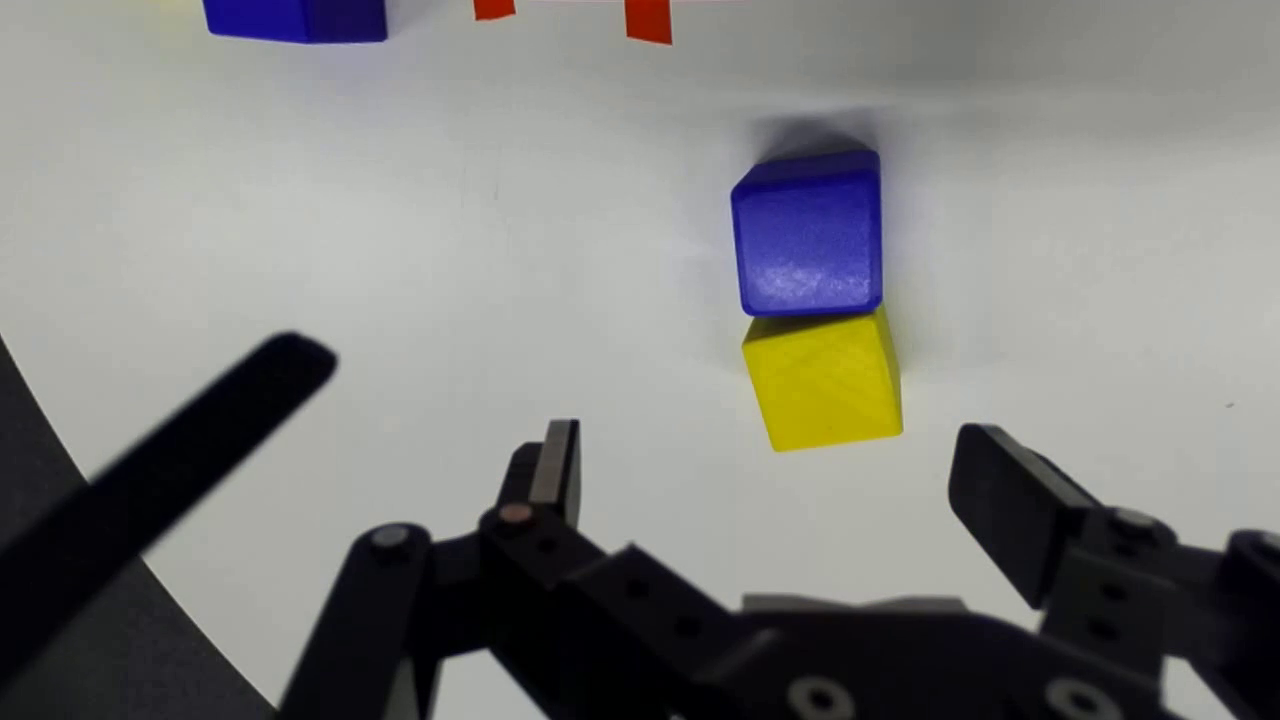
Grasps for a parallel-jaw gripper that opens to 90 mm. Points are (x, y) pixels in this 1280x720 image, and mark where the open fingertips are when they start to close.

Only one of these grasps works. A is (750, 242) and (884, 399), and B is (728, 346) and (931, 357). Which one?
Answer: B

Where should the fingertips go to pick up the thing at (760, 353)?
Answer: [[725, 307], [914, 287]]

